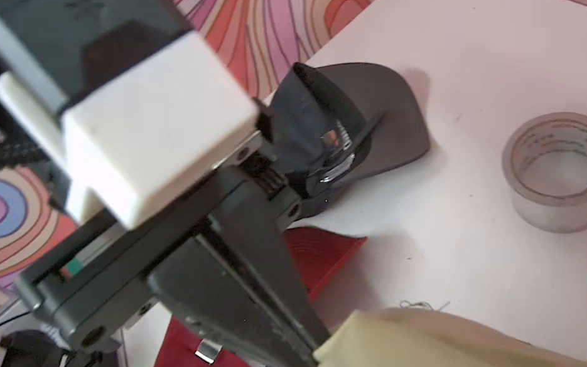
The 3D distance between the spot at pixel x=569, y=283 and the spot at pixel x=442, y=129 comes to 8.7 in.
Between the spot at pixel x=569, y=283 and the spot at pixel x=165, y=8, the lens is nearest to the spot at pixel x=165, y=8.
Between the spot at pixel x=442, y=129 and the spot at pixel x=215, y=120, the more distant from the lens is the spot at pixel x=442, y=129.
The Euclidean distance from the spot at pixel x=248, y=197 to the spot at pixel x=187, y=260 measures 1.1 in.
